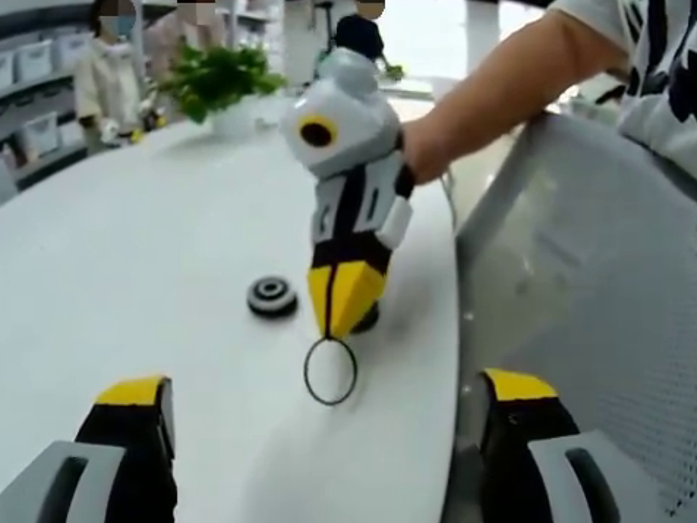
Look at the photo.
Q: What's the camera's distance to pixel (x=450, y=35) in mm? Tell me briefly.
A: Somewhere near 3765 millimeters.
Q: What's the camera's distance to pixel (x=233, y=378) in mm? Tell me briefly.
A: Somewhere near 206 millimeters.
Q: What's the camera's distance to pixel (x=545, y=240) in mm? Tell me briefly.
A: Somewhere near 252 millimeters.
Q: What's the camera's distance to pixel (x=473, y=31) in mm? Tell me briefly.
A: Somewhere near 3643 millimeters.
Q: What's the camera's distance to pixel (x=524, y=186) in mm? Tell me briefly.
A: Somewhere near 294 millimeters.
